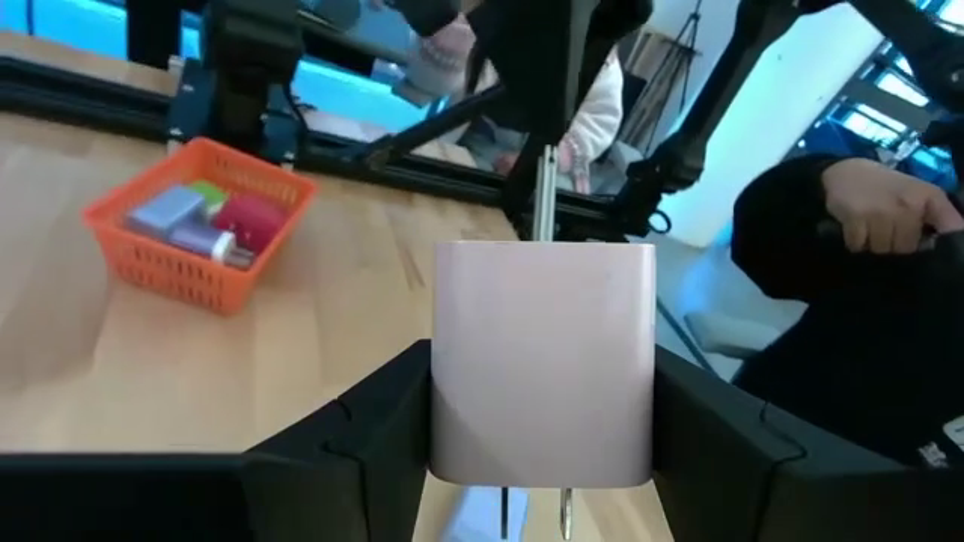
[request] Is the pink charger block at (543,366)'s width under 6cm? Yes or no?
[reply] yes
[request] From the camera, how far is the pink charger block at (543,366), in centimetres? Answer in a sentence.
[reply] The camera sees the pink charger block at (543,366) at a depth of 8.8cm.
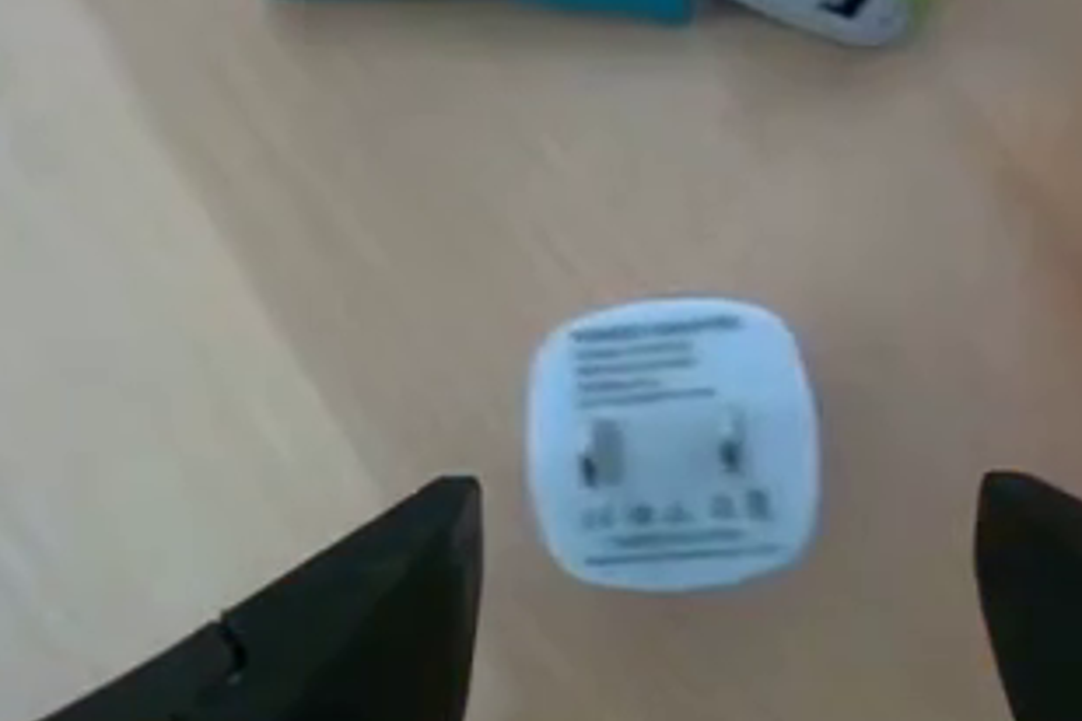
[request] Is the white plug adapter at (677,439)'s width under 2cm? Yes or no?
[reply] no
[request] From the camera, how far is the white plug adapter at (677,439), in centimetres? Answer in a sentence.
[reply] The camera sees the white plug adapter at (677,439) at a depth of 11.7cm.
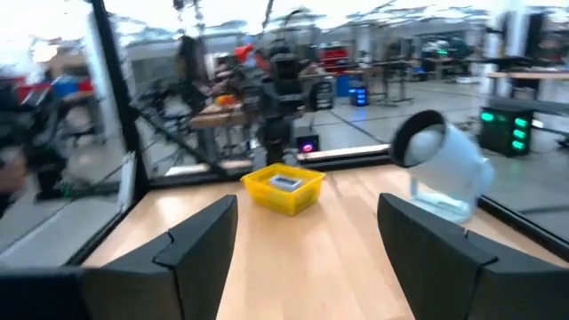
[request] Is the yellow basket at (284,197)'s width under 9cm? Yes or no?
[reply] no
[request] From the camera, how far is the yellow basket at (284,197), in centimetres? Answer in a sentence.
[reply] The camera sees the yellow basket at (284,197) at a depth of 56.7cm.
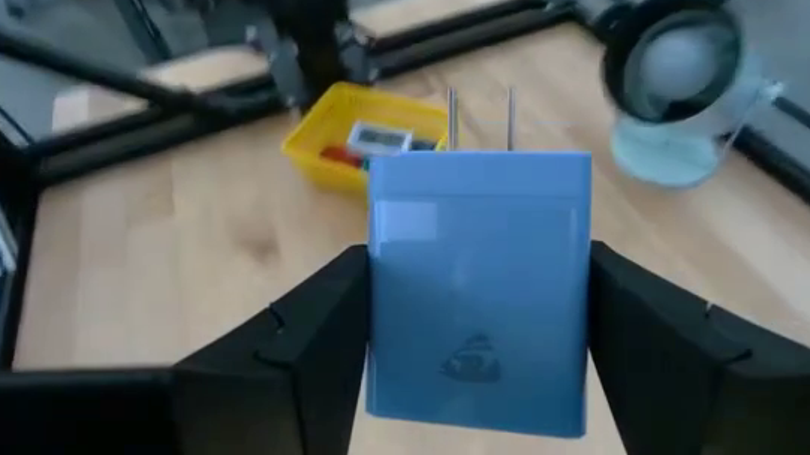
[request] Is the pale blue rectangular block at (479,285)'s width under 3cm? Yes or no?
[reply] no
[request] From the camera, how far is the pale blue rectangular block at (479,285), in centimetres? Answer in a sentence.
[reply] The camera sees the pale blue rectangular block at (479,285) at a depth of 9.1cm.
